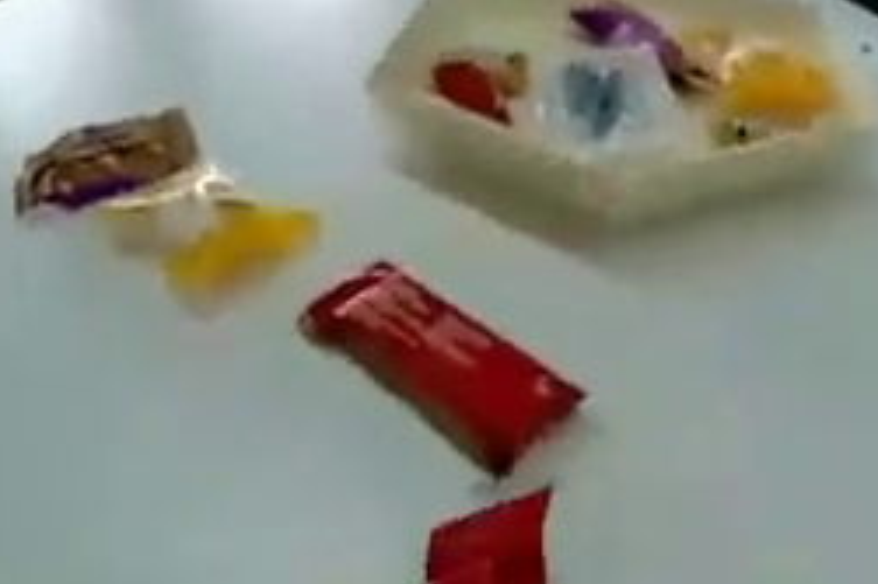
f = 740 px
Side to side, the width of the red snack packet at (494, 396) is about 2.7 centimeters.
